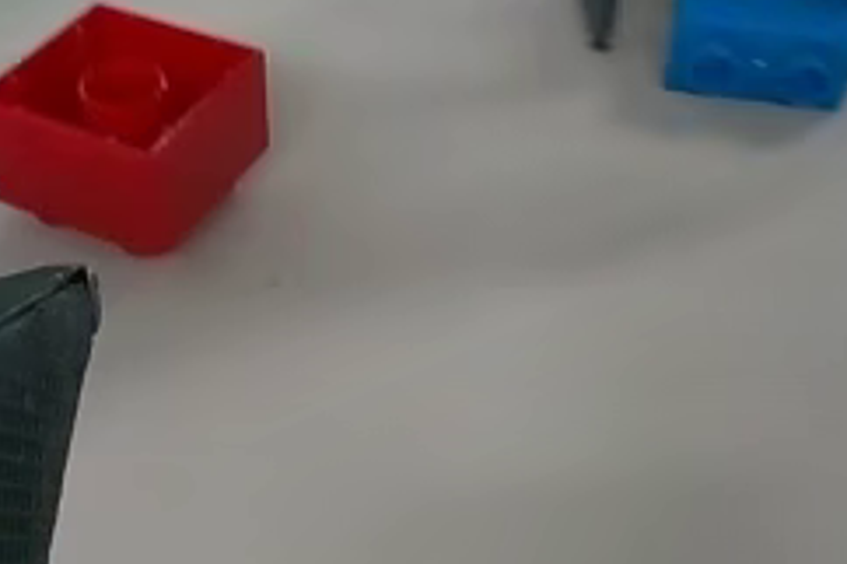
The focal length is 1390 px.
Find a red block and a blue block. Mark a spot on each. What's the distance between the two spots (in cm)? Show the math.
Red block: at (124, 127), depth ≈ 19.7 cm
Blue block: at (754, 36), depth ≈ 23.1 cm
Gap across the image ≈ 9.9 cm
Depth gap = 23.1 − 19.7 = 3.4 cm
Distance = √(gap across the image² + depth gap²) = √(9.9² + 3.4²) = 10.5 cm
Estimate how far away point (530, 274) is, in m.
0.202
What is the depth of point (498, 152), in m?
0.225
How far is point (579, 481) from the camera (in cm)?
17.1
